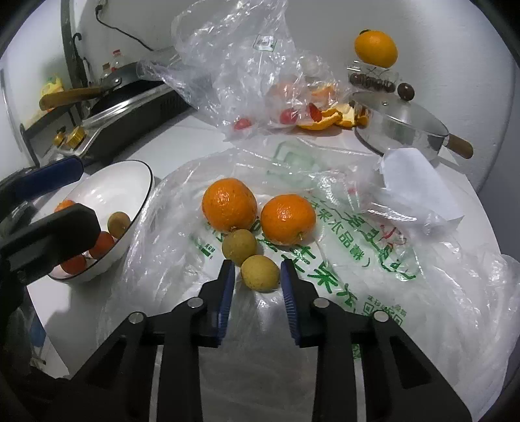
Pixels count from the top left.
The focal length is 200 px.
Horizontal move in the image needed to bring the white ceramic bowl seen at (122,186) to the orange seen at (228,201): right.
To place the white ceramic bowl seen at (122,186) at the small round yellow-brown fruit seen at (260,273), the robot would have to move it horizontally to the right in the image.
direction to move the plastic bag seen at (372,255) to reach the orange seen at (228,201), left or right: left
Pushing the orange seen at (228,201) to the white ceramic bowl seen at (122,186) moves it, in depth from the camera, farther
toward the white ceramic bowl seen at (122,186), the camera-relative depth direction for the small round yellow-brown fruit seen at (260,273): farther
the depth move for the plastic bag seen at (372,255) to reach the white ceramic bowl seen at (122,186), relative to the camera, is farther
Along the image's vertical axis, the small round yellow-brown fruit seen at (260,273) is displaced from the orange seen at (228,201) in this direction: down.
